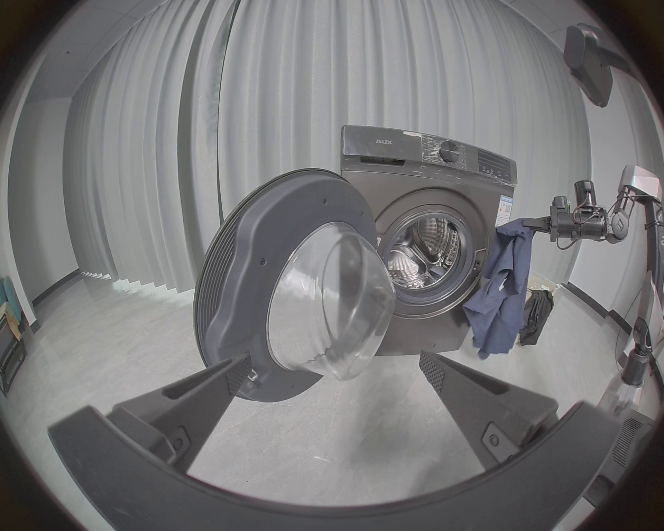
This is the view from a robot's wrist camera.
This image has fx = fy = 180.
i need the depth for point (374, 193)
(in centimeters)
46.3 cm.
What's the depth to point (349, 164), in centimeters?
43.7 cm.
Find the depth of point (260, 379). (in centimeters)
22.8 cm.
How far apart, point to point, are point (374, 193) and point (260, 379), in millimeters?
487 mm.
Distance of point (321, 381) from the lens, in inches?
24.7 in.
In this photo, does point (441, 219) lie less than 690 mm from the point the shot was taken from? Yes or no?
Yes.
